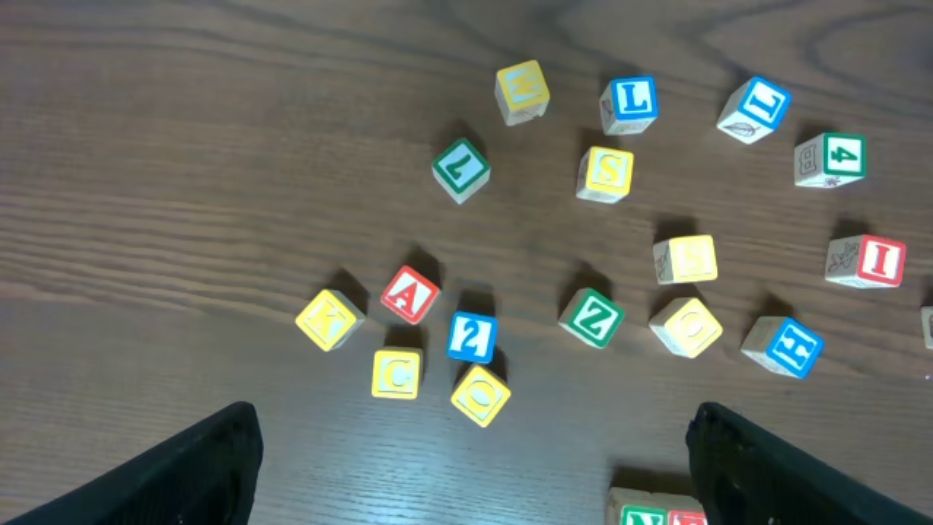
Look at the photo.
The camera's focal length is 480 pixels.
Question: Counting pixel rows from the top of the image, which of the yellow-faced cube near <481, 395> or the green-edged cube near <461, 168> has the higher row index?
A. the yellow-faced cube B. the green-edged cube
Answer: A

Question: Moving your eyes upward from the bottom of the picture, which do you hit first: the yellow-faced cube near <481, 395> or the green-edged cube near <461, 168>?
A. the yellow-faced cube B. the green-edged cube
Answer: A

